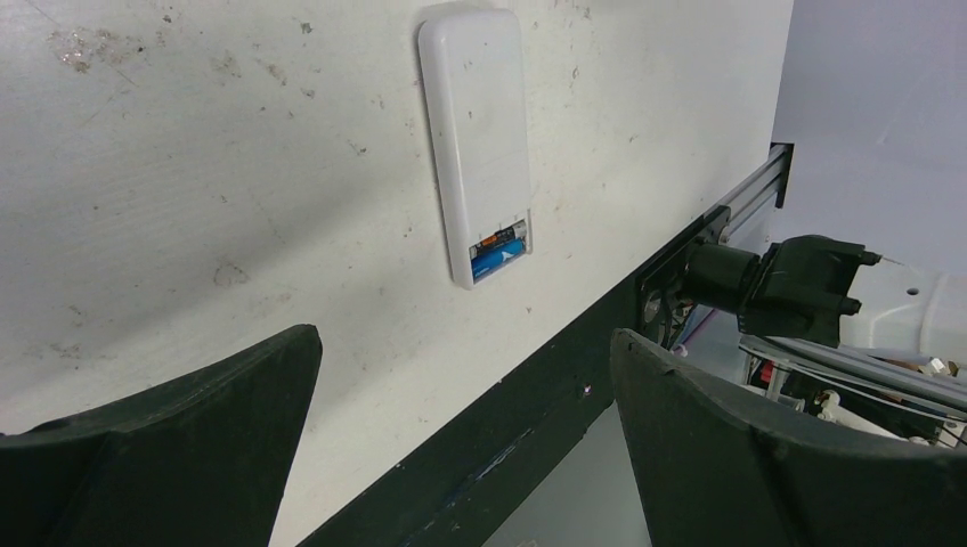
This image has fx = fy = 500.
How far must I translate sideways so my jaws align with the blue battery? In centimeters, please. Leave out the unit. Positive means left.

-0.8

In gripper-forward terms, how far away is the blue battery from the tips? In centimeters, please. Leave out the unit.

9.5

